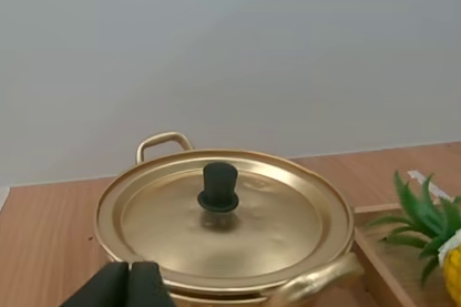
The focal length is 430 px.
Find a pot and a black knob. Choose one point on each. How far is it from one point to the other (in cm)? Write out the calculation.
Pot: pixel (247, 232), depth ~ 26.6 cm
Black knob: pixel (217, 198), depth ~ 28.2 cm
Gap across the image ~ 2.6 cm
Depth gap = 28.2 - 26.6 = 1.6 cm
Distance = sqrt(gap across the image**2 + depth gap**2) = sqrt(2.6**2 + 1.6**2) = 3.1 cm
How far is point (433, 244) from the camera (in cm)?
28.6
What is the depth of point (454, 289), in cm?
25.9
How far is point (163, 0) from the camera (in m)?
0.41
